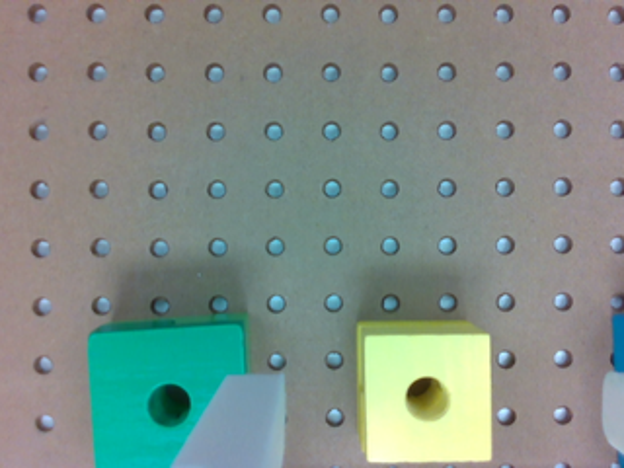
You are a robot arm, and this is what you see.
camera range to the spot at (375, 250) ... 26.4cm
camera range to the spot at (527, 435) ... 26.8cm
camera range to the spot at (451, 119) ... 26.4cm
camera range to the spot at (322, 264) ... 26.4cm
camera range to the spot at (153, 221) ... 26.2cm
